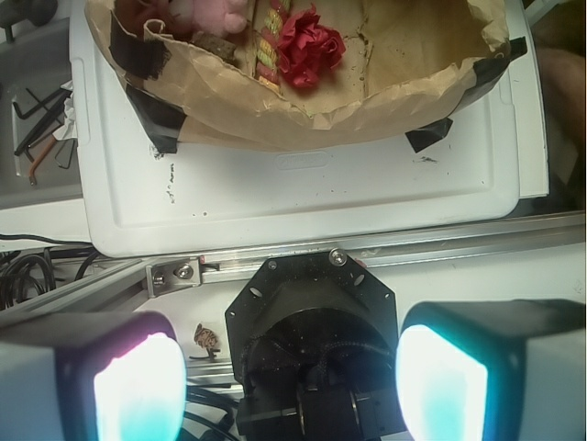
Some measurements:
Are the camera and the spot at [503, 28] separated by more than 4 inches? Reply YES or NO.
YES
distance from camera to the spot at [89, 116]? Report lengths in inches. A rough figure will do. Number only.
12
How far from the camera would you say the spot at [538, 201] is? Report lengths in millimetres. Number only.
297
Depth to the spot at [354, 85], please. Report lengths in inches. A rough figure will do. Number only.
11
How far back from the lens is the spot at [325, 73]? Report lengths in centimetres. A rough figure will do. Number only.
29
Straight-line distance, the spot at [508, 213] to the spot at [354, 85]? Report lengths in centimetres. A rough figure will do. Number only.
20
